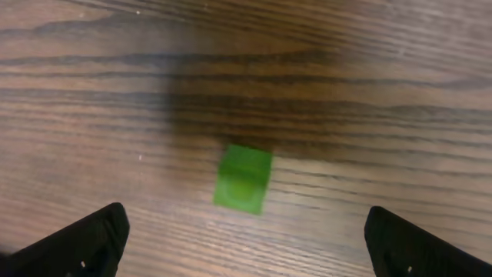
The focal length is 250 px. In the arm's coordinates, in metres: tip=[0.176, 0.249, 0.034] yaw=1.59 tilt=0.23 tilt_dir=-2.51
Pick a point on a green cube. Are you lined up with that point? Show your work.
Green cube: pixel (244, 178)
Spot straight below the gripper: (253, 188)
Error right in the image ≈ -0.005 m
Error up in the image ≈ 0.005 m
Image right, in the arm's axes = (cos(yaw), sin(yaw)) = (cos(1.59), sin(1.59)) = (-0.019, 1.000)
Image up, in the arm's axes = (-sin(yaw), cos(yaw)) = (-1.000, -0.019)
Move = error right * image right + error up * image up = -0.005 * (-0.019, 1.000) + 0.005 * (-1.000, -0.019) = (-0.005, -0.005) m
Goal = tip + move = (0.176, 0.249) + (-0.005, -0.005) = (0.171, 0.244) m
Length of the move = sqrt((-0.005)^2 + (-0.005)^2) = 0.007 m
Lined up (within 0.02 m)? 0.007 < 0.02, so yes
